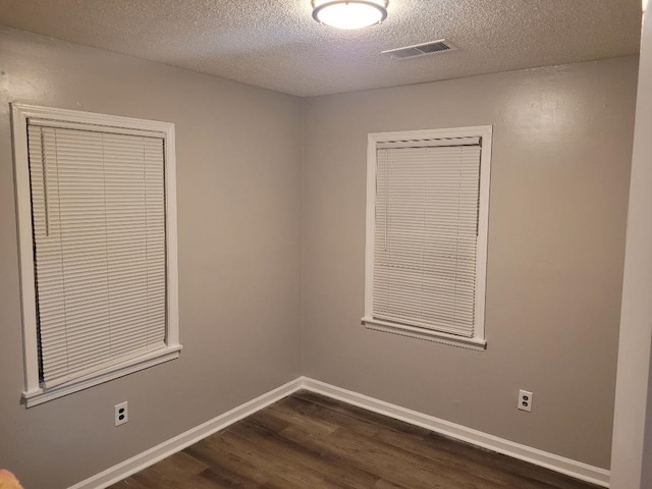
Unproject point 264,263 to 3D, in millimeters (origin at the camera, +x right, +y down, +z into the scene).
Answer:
(-481, 147, 3785)

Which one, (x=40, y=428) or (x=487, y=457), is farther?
(x=487, y=457)

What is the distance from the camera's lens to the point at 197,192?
127 inches

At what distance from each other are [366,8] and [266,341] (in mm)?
2673

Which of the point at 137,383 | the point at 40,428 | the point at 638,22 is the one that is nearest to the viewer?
the point at 638,22

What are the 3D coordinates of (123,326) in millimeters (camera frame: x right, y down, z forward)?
(-1199, 486, 2875)

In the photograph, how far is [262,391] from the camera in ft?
12.7

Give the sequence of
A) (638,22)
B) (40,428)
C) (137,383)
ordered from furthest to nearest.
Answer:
1. (137,383)
2. (40,428)
3. (638,22)

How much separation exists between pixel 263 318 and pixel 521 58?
99.5 inches

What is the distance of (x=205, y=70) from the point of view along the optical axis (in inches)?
122

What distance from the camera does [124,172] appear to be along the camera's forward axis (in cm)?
279

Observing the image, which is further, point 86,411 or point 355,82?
point 355,82

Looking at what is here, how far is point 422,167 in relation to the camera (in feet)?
11.2

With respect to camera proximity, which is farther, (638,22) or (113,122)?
(113,122)

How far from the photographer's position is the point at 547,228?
117 inches

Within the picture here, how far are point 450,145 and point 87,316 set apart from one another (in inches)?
97.9

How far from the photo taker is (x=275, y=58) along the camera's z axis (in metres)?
2.78

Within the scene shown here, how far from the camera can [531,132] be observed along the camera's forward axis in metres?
2.97

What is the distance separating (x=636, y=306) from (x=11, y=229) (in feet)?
8.50

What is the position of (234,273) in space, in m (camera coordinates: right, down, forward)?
(-0.67, 0.21, 3.55)

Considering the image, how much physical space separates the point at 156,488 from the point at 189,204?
172 cm

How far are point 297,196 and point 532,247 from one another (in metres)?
1.87

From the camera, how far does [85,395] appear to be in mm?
2705
